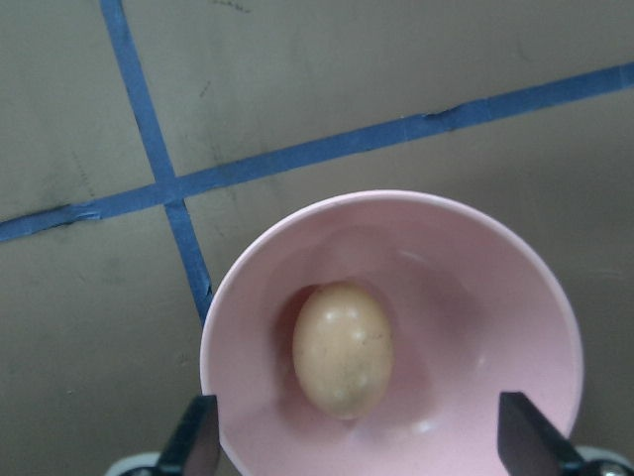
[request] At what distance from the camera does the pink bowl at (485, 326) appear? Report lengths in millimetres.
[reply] Its depth is about 193 mm.
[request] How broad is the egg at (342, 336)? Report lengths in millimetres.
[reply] Probably around 42 mm.
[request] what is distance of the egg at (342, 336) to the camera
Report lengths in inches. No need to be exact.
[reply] Maybe 7 in.
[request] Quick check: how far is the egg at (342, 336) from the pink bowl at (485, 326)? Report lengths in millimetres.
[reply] Around 61 mm.
